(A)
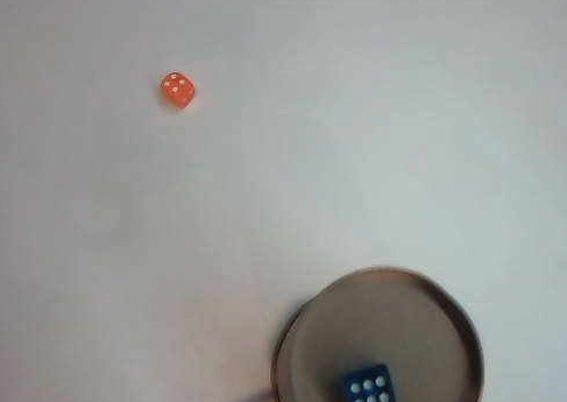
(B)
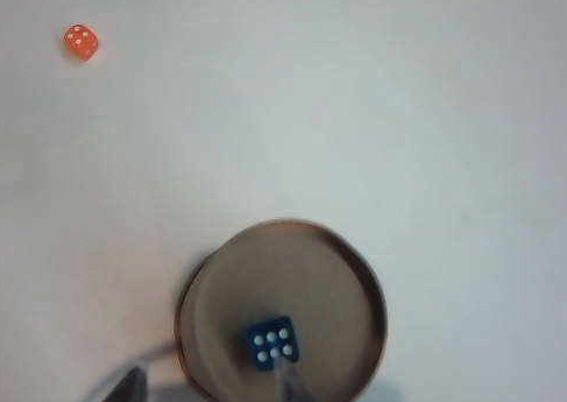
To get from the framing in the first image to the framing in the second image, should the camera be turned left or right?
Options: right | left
right

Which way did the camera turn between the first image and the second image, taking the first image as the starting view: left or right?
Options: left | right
right

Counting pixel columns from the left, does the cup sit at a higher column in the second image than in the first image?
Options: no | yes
no

